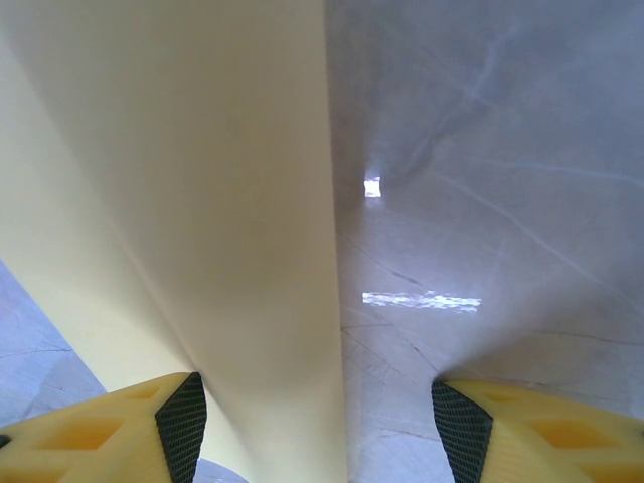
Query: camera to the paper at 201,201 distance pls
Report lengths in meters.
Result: 0.068
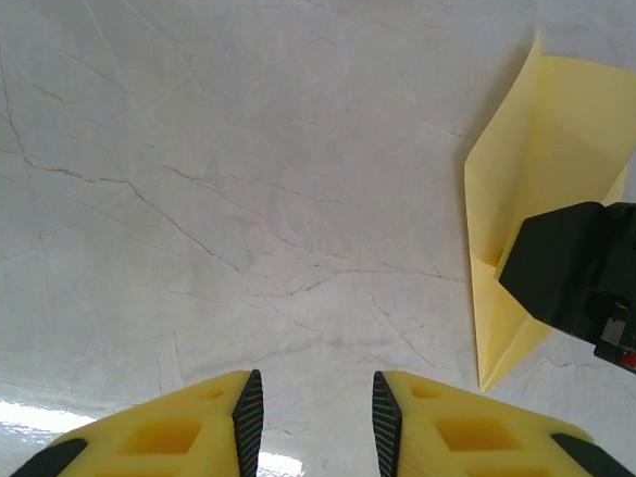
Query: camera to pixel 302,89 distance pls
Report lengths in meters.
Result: 0.201
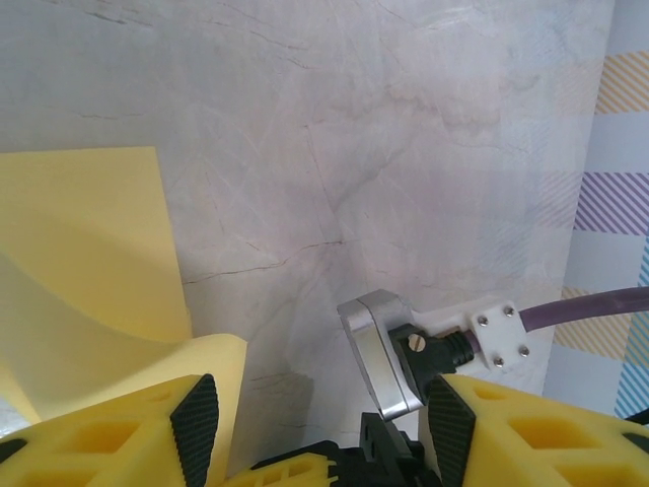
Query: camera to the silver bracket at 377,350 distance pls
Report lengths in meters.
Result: 0.138
